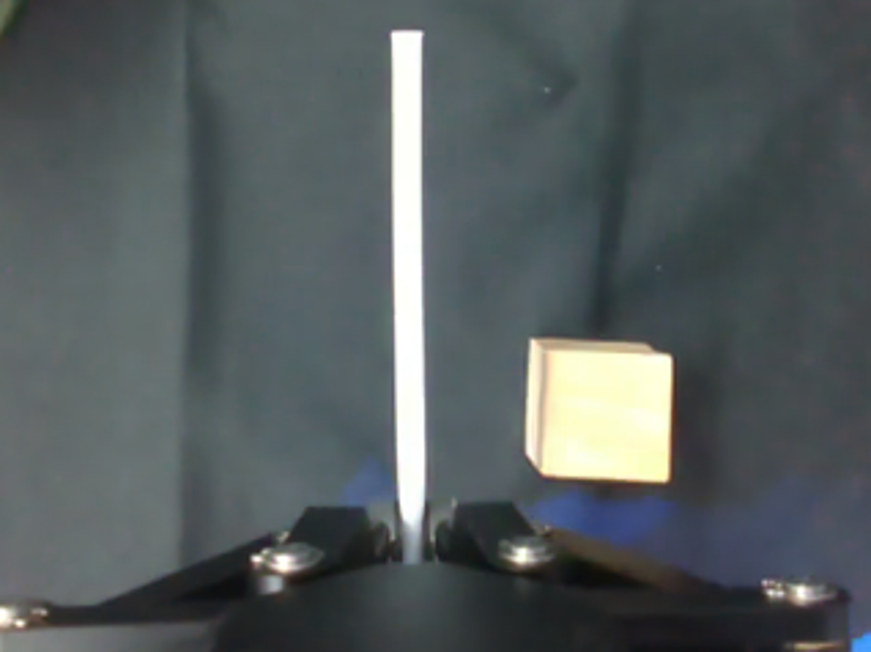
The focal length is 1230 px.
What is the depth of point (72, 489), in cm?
30.9
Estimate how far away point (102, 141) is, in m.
0.315
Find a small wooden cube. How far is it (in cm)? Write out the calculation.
Location: (598, 382)
Opposite edges: (526, 408), (669, 413)
Apparent size = √((669 − 526)² + (413 − 408)²) = 143 px
Real size ≈ 3.3 cm
Distance from the camera = focal length × real size / apparent size = 1230 × 3.3 / 143 = 28.4 cm
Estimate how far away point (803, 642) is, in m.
0.114
